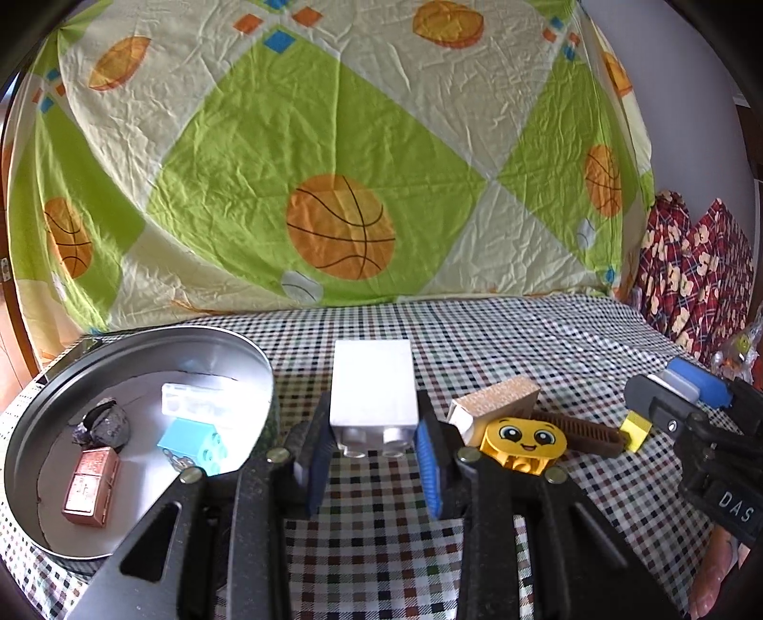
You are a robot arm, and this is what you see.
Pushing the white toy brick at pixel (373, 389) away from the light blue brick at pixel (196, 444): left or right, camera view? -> right
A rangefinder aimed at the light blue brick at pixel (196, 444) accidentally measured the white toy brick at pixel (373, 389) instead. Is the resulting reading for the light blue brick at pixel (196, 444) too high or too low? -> too low
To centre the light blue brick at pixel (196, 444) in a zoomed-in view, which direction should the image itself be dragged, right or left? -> right
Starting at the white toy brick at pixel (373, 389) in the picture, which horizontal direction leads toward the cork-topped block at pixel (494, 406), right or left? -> right
